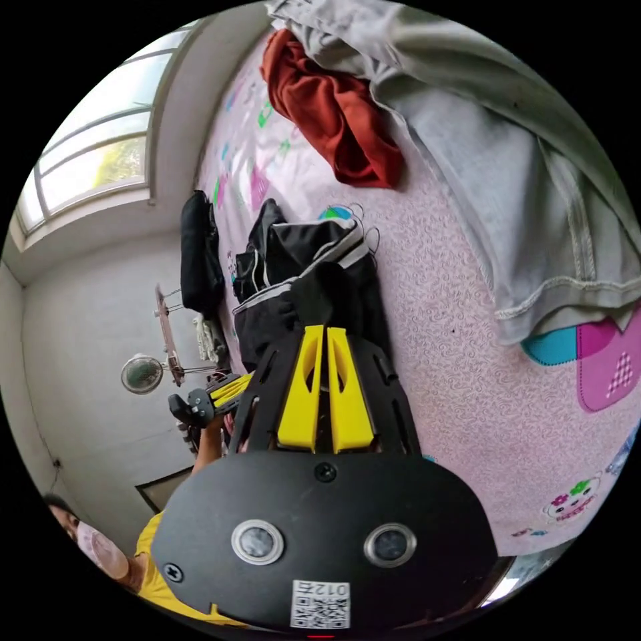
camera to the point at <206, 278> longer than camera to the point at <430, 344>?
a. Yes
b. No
a.
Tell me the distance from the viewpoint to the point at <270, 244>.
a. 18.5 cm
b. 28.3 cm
b.
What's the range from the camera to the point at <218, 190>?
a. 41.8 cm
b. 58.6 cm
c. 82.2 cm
b.
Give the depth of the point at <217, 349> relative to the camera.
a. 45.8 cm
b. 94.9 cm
b.
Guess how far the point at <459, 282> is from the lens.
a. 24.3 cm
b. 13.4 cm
b.
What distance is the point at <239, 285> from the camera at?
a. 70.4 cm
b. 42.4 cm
b.
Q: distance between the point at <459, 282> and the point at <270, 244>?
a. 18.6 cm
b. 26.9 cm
b.
